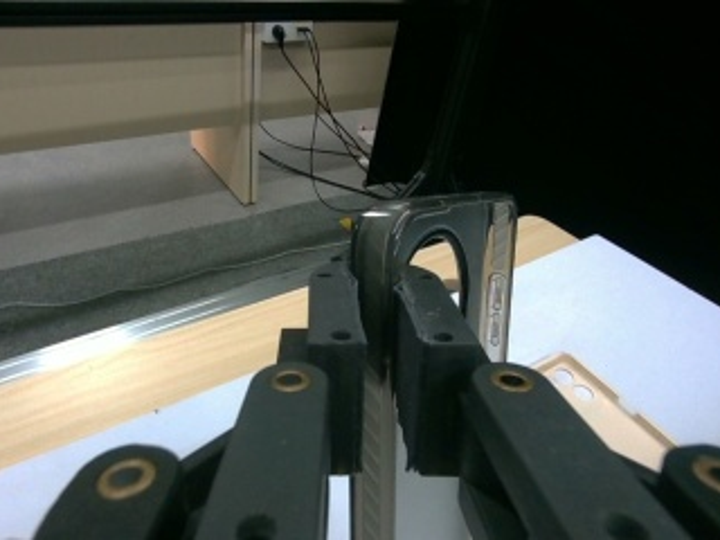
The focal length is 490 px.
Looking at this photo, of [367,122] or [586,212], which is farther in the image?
[367,122]

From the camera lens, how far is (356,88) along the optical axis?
6.011 ft

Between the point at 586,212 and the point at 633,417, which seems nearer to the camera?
the point at 633,417

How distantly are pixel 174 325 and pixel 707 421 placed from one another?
121.5 centimetres

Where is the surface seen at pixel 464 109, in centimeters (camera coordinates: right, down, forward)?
(30.4, -46.9, 144.4)

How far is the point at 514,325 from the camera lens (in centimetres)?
51.1

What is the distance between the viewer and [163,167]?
2.025 m

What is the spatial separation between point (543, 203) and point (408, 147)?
493mm

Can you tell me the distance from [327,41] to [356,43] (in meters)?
0.122

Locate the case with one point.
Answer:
(439, 241)

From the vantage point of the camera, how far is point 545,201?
135.1cm

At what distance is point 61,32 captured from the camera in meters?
1.225

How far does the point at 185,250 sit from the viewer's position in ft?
5.265

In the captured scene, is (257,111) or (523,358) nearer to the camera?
(523,358)

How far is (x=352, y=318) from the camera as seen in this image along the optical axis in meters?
0.087

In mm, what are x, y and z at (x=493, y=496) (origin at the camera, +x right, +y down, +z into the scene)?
(18, 31, 67)

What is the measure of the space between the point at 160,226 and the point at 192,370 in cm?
139.9

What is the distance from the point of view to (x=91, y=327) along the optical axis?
129.7 centimetres
